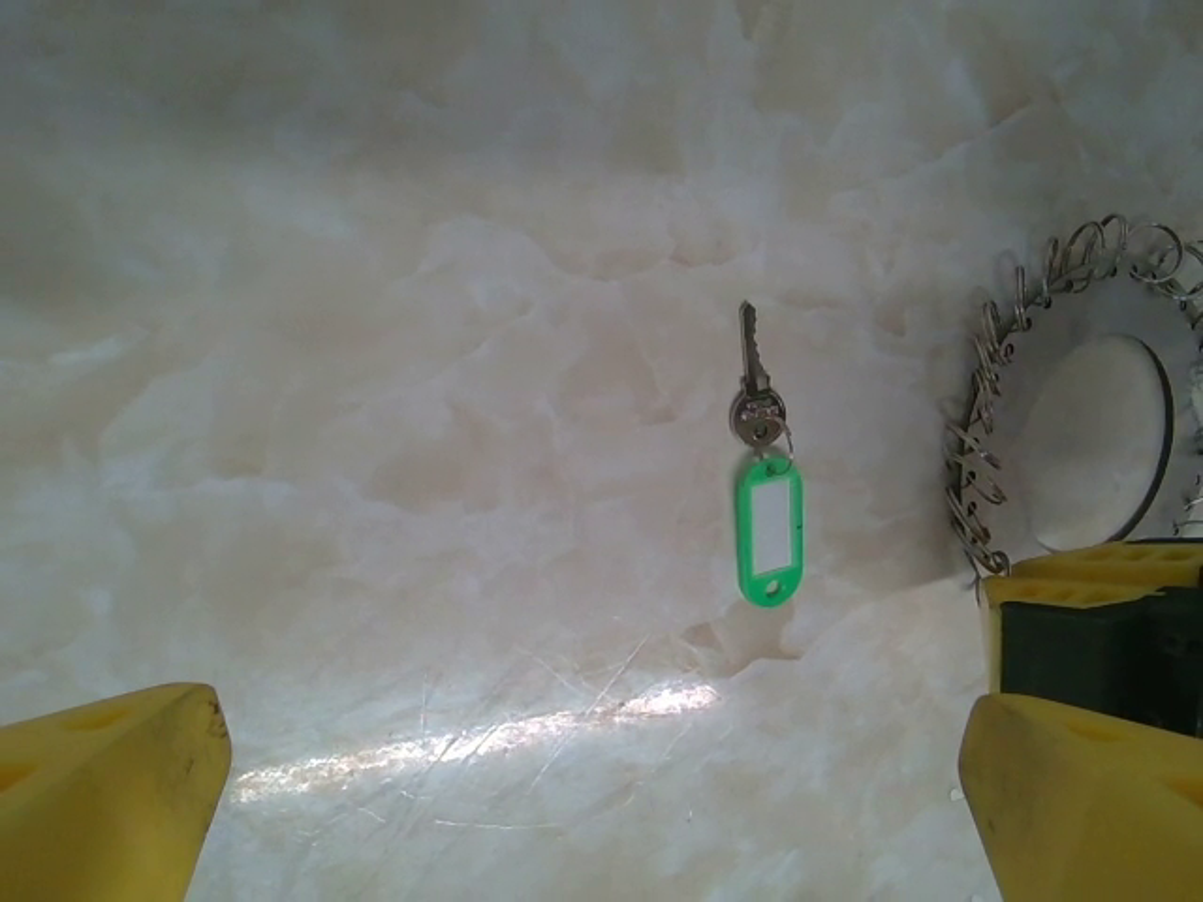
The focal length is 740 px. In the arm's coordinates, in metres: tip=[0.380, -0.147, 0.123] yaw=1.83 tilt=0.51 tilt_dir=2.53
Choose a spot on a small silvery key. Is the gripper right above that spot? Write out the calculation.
Small silvery key: at (749, 374)
Spot straight below the gripper: (428, 537)
Error right in the image ≈ 0.095 m
Error up in the image ≈ 0.041 m
Image right, in the arm's axes = (cos(yaw), sin(yaw)) = (cos(1.83), sin(1.83)) = (-0.256, 0.967)
Image up, in the arm's axes = (-sin(yaw), cos(yaw)) = (-0.967, -0.256)
Move = error right × image right + error up × image up = 0.095 × (-0.256, 0.967) + 0.041 × (-0.967, -0.256) = (-0.064, 0.081) m
Target = tip + move = (0.380, -0.147) + (-0.064, 0.081) = (0.316, -0.066) m
Distance to move = √((-0.064)² + 0.081²) = 0.103 m
Lined up (within 0.02 m)? 0.103 ≥ 0.02, so no
